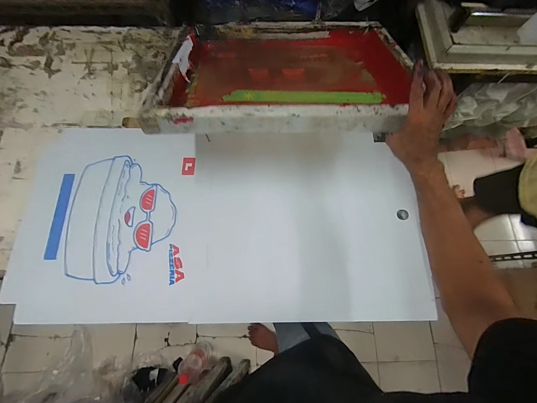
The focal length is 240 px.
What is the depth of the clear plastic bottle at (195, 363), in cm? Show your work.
Endpoints: (212, 347), (179, 381)
Real span ≈ 20.9 cm
Span in pixels = √((212 − 179)² + (381 − 347)²) = 47 px
Depth = focal length × real span / span in pixels = 240 × 20.9 / 47 = 106.7 cm
